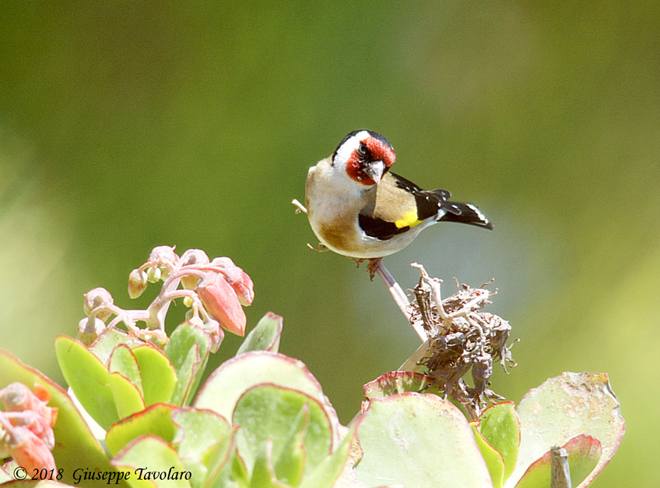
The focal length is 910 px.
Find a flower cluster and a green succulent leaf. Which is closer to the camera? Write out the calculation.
Flower cluster: pixel (197, 293), depth ≈ 38.9 cm
Green succulent leaf: pixel (259, 374), depth ≈ 34.2 cm
Compare the depths: 34.2 < 38.9
Closer to the camera: green succulent leaf
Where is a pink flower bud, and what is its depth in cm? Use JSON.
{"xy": [222, 303], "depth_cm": 39.2}
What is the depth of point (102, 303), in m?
0.39
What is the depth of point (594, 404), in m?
0.40
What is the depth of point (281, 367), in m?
0.34
